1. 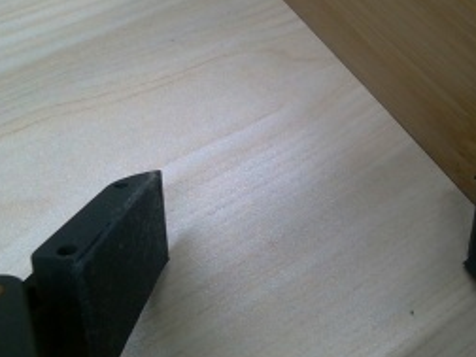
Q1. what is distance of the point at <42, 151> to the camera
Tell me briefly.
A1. Approximately 17.3cm.

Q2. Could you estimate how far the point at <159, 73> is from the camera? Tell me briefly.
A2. 18.8cm, roughly.

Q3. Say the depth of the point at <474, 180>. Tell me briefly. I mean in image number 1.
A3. 13.9cm, roughly.

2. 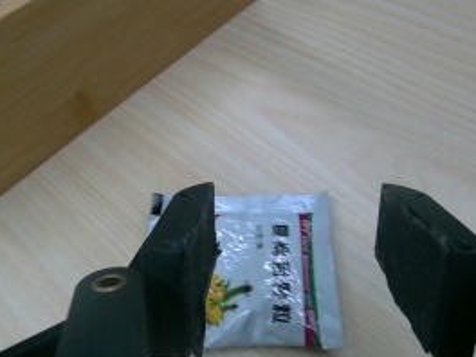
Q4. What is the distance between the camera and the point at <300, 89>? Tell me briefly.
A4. 22.7cm or so.

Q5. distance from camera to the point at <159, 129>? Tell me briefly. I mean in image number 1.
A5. 17.3cm from the camera.

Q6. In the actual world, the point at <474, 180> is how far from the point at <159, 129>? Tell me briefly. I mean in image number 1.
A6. About 12.4cm.

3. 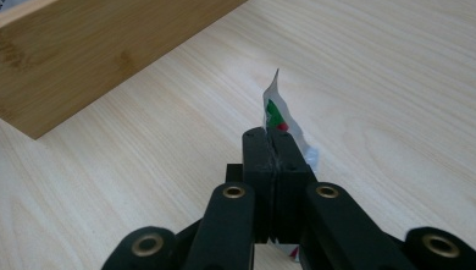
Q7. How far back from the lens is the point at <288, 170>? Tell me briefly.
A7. 7.8cm from the camera.

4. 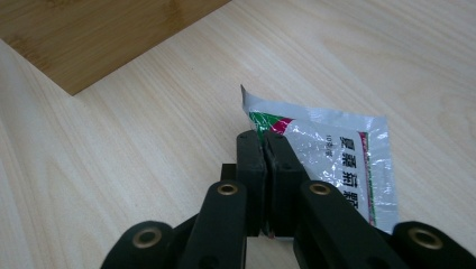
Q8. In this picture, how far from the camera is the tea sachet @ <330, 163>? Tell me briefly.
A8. Estimated at 10.1cm.

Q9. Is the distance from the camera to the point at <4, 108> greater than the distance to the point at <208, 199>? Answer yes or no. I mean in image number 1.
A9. yes

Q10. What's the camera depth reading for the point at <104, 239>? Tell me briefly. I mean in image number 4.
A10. The camera is 11.6cm from the point at <104, 239>.

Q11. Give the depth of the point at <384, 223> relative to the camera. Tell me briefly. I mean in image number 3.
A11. That's 14.9cm.

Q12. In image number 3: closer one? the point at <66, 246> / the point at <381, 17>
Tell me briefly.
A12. Should be the point at <66, 246>.

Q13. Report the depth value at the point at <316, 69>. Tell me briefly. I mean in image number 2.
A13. About 23.3cm.

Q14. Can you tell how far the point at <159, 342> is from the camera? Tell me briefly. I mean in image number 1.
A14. About 13.5cm from the camera.

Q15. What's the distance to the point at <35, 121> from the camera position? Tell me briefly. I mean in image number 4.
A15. 14.7cm or so.

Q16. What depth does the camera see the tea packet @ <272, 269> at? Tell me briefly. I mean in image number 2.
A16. The camera is 15.8cm from the tea packet @ <272, 269>.

